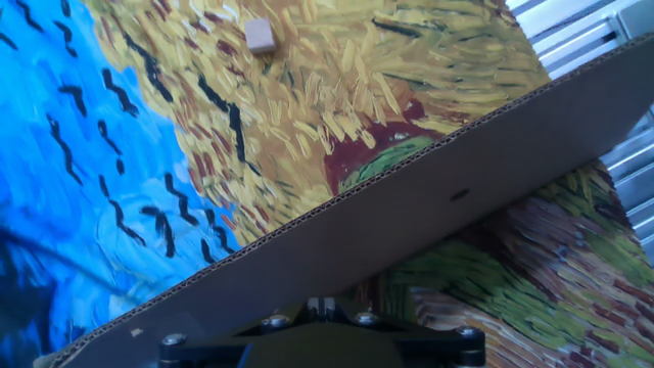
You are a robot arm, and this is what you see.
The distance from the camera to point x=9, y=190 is 557 millimeters.
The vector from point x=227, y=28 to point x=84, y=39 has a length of 167 millimeters.
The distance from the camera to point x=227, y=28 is 542 millimeters.
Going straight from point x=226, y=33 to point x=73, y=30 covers 178 millimeters.
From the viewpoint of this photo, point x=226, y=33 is 543 millimeters away.
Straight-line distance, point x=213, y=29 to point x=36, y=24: 206 millimeters.
